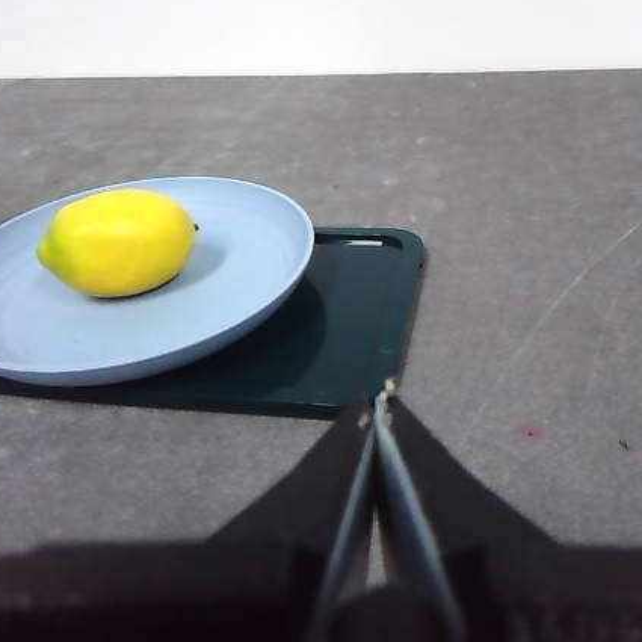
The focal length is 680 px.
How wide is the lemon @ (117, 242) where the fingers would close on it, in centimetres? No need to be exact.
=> 5 centimeters
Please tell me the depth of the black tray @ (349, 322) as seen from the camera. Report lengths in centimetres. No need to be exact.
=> 35 centimeters
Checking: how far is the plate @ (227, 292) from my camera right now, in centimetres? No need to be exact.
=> 37 centimeters
